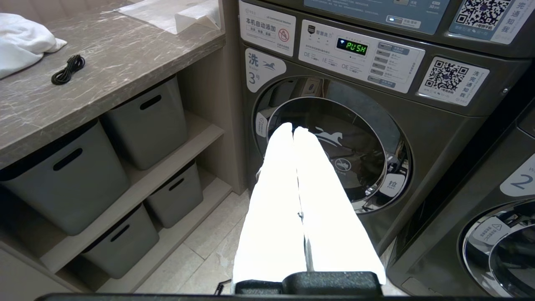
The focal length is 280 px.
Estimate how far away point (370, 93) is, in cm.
66.7
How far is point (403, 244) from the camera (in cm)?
101.5
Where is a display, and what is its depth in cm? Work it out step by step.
Pixel: (352, 46)
Edges: (337, 42), (366, 50)
Size in pixels = sqrt((366 - 337)^2 + (50 - 42)^2) = 30 px
True size ≈ 6.7 cm
Depth = focal length * true size / size in pixels = 280 * 6.7 / 30 = 62.5 cm
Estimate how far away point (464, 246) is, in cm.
79.1
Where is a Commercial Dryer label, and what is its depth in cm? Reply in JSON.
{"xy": [266, 25], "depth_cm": 71.5}
